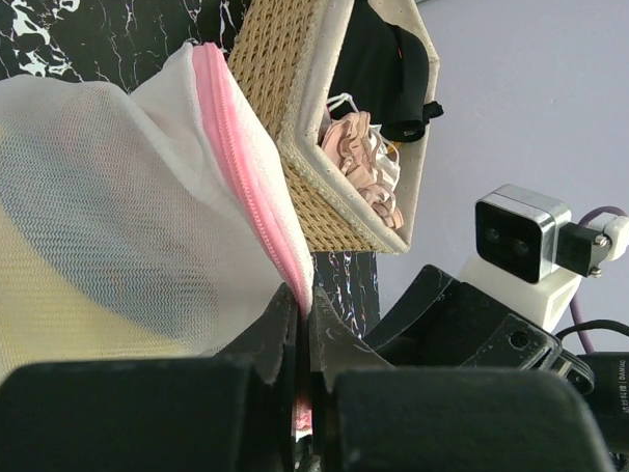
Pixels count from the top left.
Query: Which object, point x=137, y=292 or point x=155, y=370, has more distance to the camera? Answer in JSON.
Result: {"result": "point x=137, y=292"}
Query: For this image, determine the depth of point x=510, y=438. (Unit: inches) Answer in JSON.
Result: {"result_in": 1.3}
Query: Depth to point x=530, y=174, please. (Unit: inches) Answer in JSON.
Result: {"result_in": 28.7}
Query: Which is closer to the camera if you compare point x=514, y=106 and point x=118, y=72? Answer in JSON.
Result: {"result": "point x=118, y=72"}
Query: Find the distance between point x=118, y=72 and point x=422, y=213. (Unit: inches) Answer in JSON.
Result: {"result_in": 24.6}
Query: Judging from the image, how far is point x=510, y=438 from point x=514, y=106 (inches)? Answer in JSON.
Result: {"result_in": 32.3}
